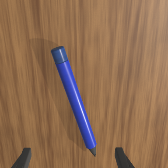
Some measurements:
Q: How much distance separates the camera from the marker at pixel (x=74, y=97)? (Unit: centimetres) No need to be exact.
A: 20
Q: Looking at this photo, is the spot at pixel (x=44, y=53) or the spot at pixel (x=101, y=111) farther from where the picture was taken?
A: spot at pixel (x=101, y=111)
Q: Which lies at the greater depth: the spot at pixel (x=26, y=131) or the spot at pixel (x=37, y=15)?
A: spot at pixel (x=26, y=131)
